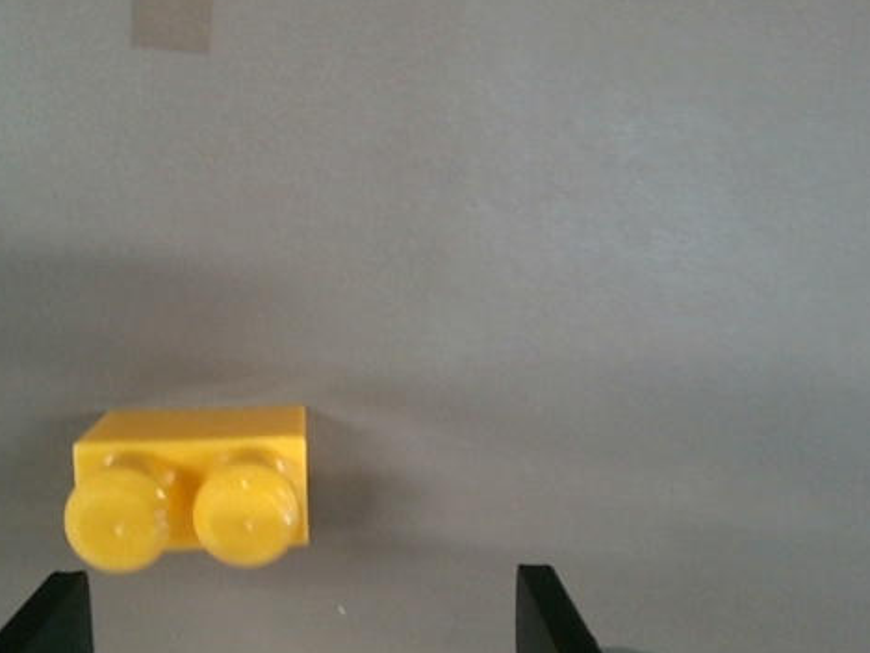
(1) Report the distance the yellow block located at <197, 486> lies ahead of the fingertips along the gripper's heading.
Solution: approximately 1.2 in
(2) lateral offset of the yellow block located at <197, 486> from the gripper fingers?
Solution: left 1.2 in
